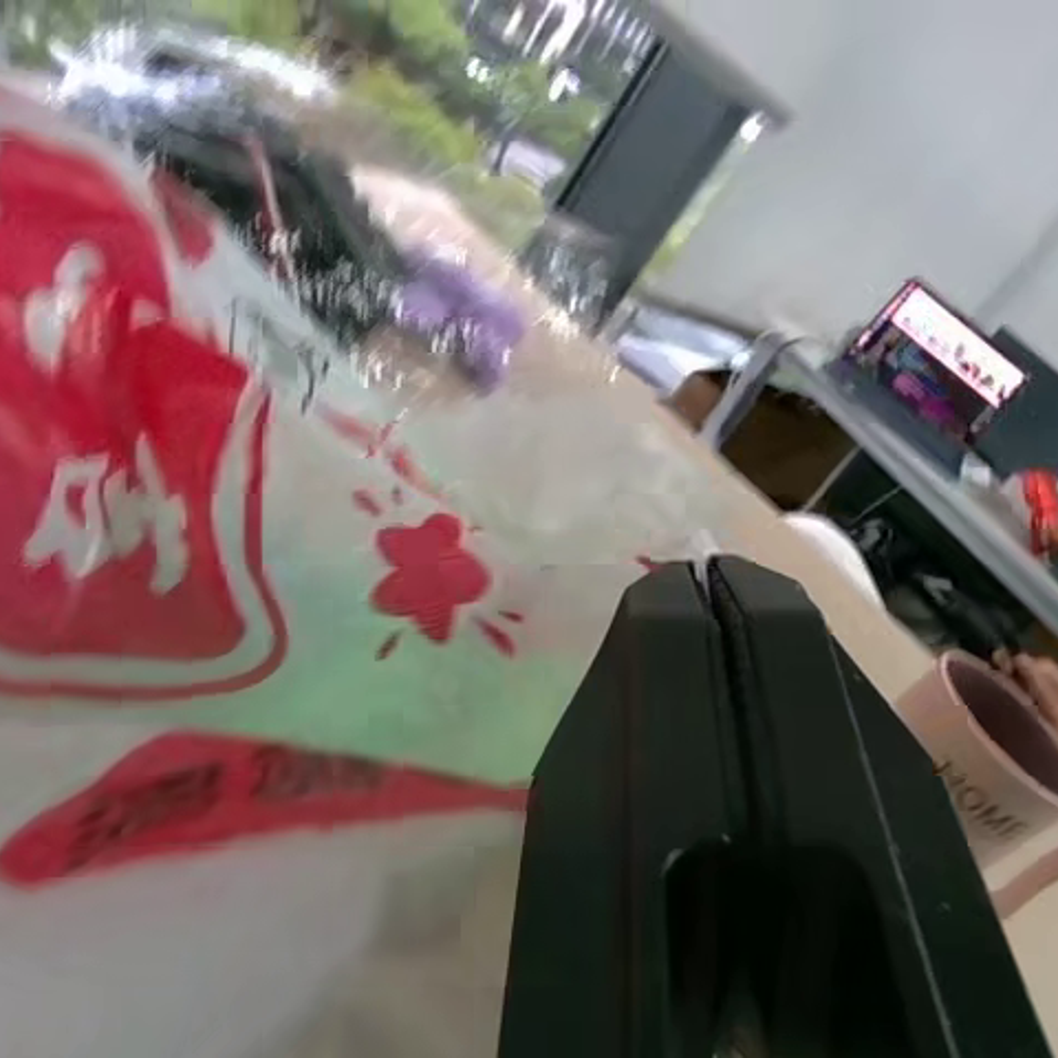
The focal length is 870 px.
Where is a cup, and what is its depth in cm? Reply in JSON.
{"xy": [1015, 783], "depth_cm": 31.9}
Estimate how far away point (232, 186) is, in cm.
38.1
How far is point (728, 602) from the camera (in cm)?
7.9
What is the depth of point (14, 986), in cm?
10.8
